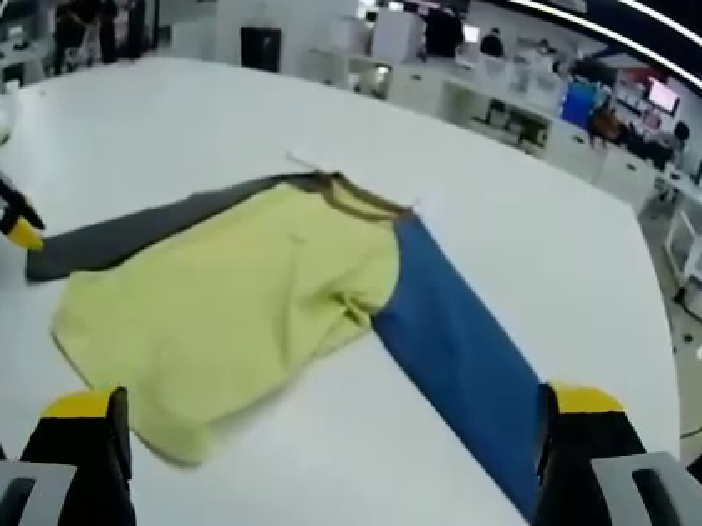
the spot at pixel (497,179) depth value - 0.69 m.
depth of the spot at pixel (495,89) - 1.99 m.
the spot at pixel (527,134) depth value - 3.81 m.
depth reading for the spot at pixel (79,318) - 0.25 m.
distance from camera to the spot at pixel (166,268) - 0.33 m.
